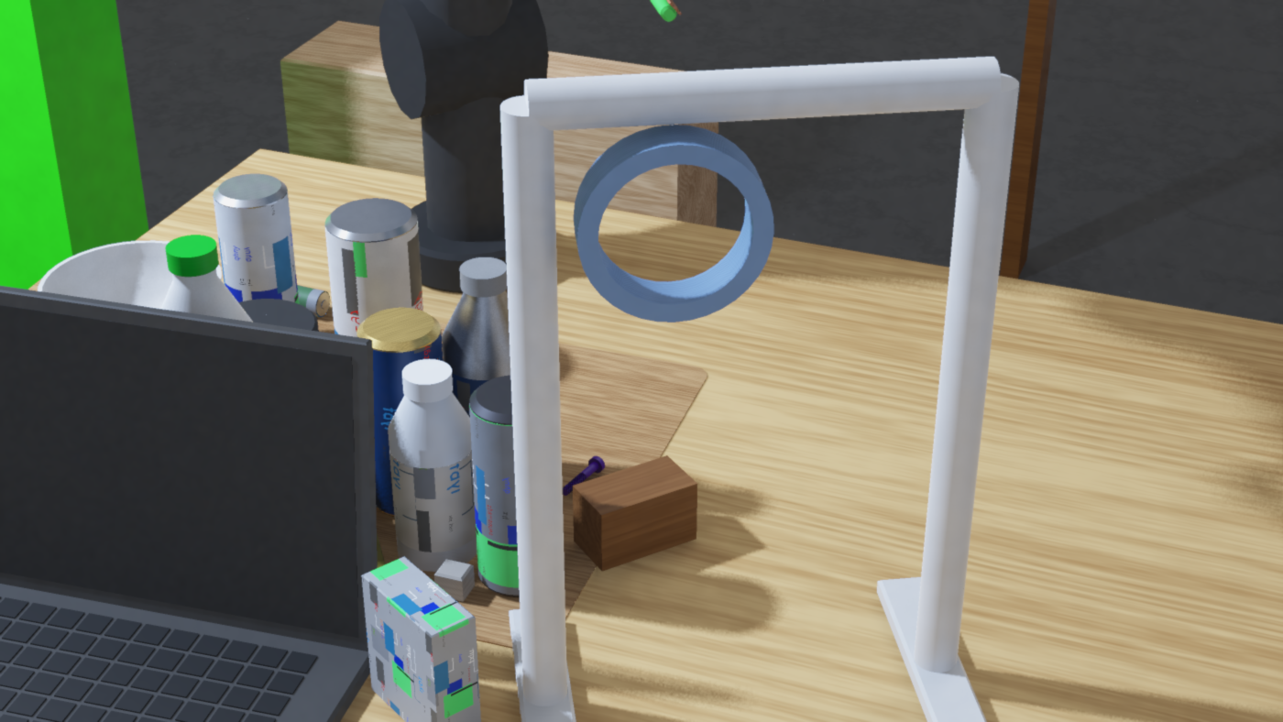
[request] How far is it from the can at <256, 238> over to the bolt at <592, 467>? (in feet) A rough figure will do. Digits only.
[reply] 1
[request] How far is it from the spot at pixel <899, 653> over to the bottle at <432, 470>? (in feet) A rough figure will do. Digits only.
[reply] 1
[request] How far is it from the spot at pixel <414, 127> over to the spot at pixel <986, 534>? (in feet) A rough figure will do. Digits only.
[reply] 6
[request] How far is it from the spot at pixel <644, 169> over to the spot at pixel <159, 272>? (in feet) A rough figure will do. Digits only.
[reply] 2
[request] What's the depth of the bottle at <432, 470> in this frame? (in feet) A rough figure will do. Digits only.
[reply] 4
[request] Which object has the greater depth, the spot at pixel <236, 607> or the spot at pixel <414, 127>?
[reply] spot at pixel <414, 127>
